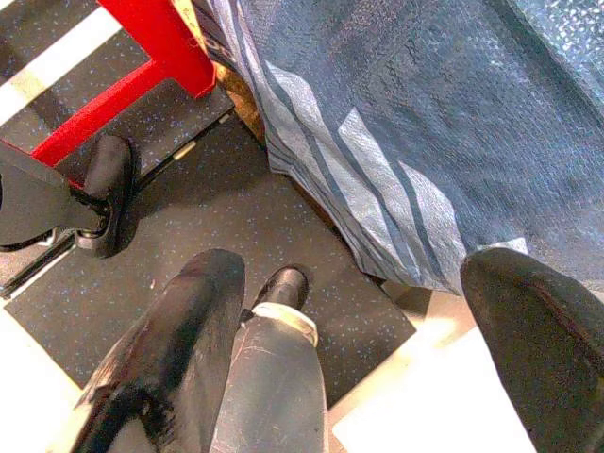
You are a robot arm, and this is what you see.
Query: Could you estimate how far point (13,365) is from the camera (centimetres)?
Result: 64.4 cm.
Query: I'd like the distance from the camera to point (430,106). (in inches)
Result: 7.9 in.
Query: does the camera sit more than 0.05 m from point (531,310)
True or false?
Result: True.
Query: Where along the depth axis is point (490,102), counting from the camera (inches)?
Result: 6.8 in.
